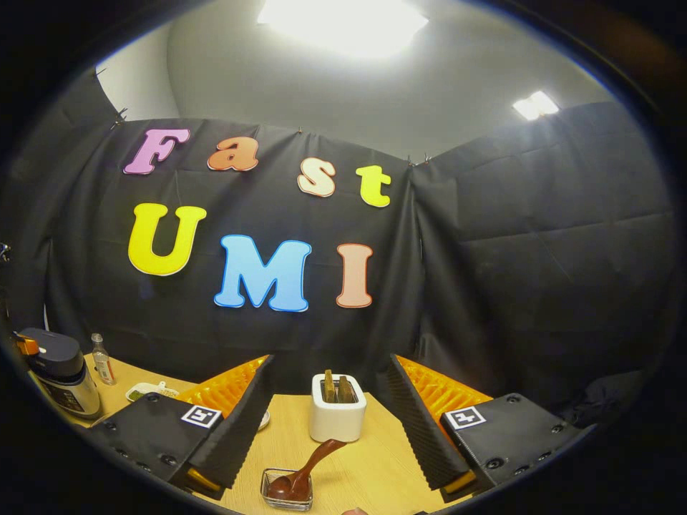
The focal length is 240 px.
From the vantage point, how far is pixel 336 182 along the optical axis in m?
1.11

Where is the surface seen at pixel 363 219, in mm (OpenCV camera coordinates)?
(100, -210, 1100)

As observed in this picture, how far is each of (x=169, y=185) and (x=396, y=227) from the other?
111.5 cm

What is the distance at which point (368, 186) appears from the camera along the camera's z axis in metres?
1.17

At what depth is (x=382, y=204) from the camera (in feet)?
3.84

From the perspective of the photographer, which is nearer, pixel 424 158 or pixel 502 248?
pixel 502 248

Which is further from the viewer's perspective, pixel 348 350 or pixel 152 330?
pixel 348 350

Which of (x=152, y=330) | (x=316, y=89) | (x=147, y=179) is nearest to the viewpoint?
(x=152, y=330)

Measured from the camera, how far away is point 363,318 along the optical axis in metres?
0.99

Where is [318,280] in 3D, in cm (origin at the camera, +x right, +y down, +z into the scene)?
(-10.4, 10.9, 94.0)

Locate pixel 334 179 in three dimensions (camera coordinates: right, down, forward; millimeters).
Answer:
(-43, -452, 1109)

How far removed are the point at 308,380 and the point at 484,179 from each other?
1239 millimetres

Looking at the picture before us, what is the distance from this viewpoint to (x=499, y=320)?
25.04 inches

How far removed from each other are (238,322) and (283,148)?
3.135 feet

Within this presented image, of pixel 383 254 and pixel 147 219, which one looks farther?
pixel 383 254

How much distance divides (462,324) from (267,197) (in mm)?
1002

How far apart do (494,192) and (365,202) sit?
0.63m

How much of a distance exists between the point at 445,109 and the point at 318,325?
217.7 centimetres

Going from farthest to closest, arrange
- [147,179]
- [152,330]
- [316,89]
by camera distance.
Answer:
1. [316,89]
2. [147,179]
3. [152,330]

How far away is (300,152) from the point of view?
107.1 centimetres

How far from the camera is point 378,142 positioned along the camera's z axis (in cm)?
175.3

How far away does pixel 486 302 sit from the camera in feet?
2.31

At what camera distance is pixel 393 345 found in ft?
3.15
